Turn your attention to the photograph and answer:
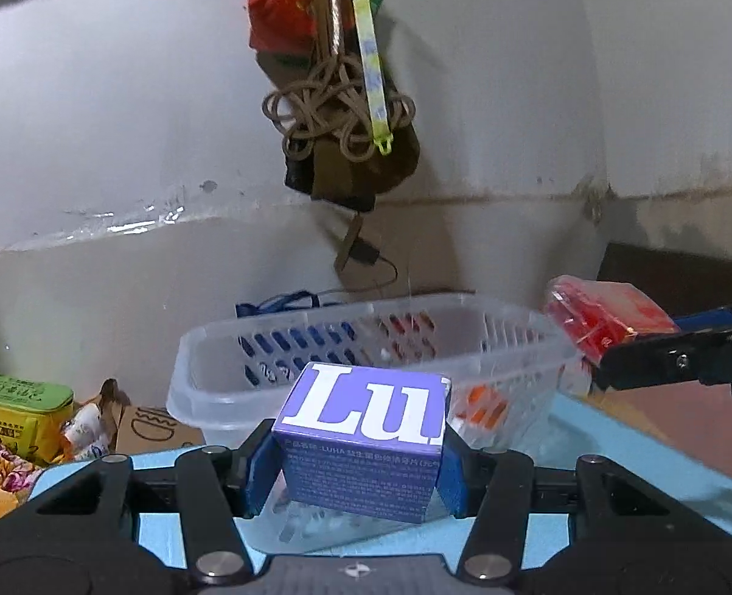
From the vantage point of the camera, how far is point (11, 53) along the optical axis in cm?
77.1

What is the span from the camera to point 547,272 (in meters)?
1.30

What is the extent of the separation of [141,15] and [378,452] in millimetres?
1202

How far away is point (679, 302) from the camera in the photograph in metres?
1.00

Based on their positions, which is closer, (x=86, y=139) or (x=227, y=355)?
(x=227, y=355)

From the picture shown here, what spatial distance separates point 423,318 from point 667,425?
26.49 inches

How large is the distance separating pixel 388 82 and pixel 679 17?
0.94m

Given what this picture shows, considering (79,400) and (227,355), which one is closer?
(227,355)

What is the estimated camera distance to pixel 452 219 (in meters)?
1.19

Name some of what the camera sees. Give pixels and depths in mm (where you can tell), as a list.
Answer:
- purple box (366,436): 126 mm
- red box (606,314)
- green tin (17,405): 783 mm
- clear plastic basket (206,363)
- blue table mat (678,466): 318 mm

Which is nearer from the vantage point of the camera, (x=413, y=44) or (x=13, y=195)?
(x=13, y=195)

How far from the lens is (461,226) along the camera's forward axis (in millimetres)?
1197

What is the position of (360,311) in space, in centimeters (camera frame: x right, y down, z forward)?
(-0.5, 1.3, 42.8)

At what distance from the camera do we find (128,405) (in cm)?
100.7

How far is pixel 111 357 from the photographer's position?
977 mm

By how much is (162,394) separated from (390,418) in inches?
41.47

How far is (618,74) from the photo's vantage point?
3.818 ft

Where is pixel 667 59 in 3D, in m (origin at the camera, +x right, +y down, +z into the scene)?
(0.877, -0.707, 0.968)
